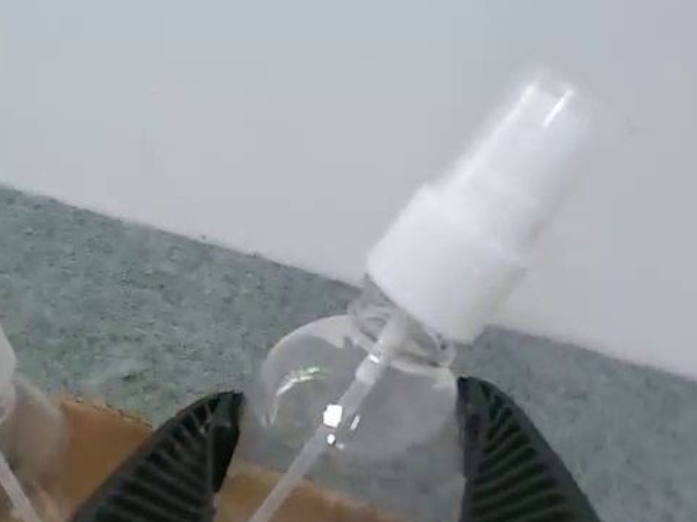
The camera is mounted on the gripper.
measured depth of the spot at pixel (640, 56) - 0.268 m
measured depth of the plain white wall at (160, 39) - 0.315 m
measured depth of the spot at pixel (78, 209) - 0.370 m
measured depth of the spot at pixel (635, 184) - 0.296 m
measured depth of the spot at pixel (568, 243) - 0.319 m
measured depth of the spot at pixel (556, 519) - 0.087 m
